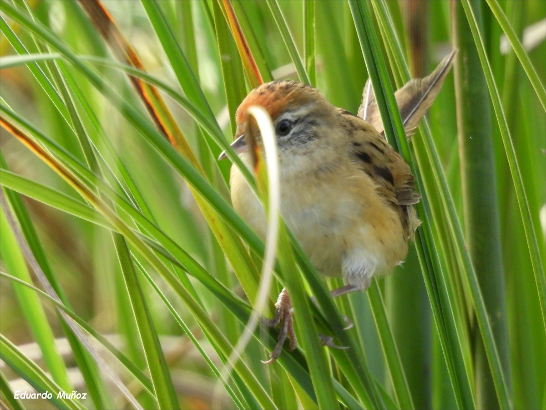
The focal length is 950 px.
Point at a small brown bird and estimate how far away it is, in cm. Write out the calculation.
Location: (336, 181)
Edge pixels: (292, 347), (366, 85)
Span in the image = sqrt((366 - 292)**2 + (347 - 85)**2) = 272 px
Real span ~ 6.4 cm
Depth = focal length * real span / span in the image = 950 * 6.4 / 272 = 22.4 cm
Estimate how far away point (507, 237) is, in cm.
24.4
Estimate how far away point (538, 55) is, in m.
0.251
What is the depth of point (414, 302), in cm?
23.2
